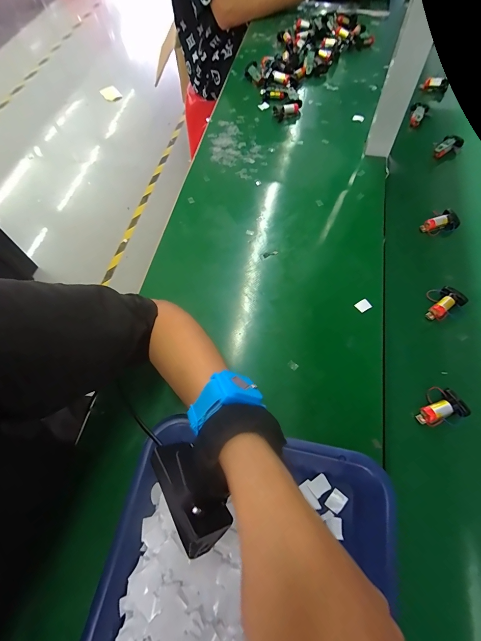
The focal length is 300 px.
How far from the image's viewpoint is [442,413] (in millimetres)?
332

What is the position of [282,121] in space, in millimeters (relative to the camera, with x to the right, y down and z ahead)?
(82, -395, 589)

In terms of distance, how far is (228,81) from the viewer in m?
0.657

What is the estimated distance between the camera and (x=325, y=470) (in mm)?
311

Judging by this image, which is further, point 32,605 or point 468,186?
point 468,186

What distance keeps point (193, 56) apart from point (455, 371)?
3.917ft

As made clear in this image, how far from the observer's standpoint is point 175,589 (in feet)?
0.893

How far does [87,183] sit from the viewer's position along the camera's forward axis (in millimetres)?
1655

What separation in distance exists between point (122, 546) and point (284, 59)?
2.945 feet

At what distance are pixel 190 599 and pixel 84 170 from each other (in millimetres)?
1946

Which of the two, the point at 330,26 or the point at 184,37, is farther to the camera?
the point at 184,37

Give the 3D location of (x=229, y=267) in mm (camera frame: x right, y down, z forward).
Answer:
(-17, -77, 433)

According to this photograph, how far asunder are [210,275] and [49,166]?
1738 mm

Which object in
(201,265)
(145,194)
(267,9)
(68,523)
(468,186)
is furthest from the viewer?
(145,194)

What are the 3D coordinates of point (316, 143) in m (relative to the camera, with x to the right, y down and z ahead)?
(0.143, -0.331, 0.558)

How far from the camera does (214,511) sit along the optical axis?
0.189 meters

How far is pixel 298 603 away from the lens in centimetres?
12.6

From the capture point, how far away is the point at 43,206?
1.672 metres

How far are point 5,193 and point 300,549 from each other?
2.106 meters

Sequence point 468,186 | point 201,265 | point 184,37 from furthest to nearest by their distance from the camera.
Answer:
point 184,37, point 468,186, point 201,265

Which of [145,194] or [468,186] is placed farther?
[145,194]

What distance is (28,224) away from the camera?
1.679 m

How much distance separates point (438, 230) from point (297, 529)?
0.483 meters
